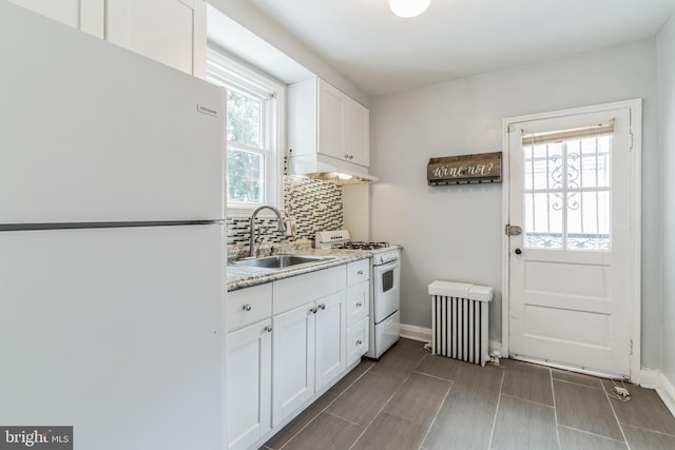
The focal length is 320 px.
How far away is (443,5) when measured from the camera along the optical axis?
200 centimetres

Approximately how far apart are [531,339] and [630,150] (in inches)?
65.4

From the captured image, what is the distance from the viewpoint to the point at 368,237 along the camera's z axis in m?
3.47

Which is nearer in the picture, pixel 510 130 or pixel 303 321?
pixel 303 321

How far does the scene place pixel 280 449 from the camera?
167cm

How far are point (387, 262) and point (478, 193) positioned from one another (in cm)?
105

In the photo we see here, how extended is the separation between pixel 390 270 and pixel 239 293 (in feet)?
5.89

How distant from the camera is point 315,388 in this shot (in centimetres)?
201

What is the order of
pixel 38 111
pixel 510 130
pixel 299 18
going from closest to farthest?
pixel 38 111 → pixel 299 18 → pixel 510 130

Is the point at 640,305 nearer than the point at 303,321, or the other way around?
the point at 303,321

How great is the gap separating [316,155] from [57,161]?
6.71 ft

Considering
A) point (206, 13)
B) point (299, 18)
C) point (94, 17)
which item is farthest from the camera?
point (299, 18)

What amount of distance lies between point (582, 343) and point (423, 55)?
2648mm

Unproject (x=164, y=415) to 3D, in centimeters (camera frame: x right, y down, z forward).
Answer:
(-48, 53, 88)

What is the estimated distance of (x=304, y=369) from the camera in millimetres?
1909

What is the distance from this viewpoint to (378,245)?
3117 millimetres

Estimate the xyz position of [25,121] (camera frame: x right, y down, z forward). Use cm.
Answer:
(-63, -21, 64)

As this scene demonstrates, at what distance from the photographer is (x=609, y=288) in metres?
2.45

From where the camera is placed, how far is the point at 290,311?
1.79 m

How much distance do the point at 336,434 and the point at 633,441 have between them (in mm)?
1619

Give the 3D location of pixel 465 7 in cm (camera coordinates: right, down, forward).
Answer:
(81, -138, 202)

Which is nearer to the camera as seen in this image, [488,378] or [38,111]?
[38,111]

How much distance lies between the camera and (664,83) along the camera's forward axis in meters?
2.21
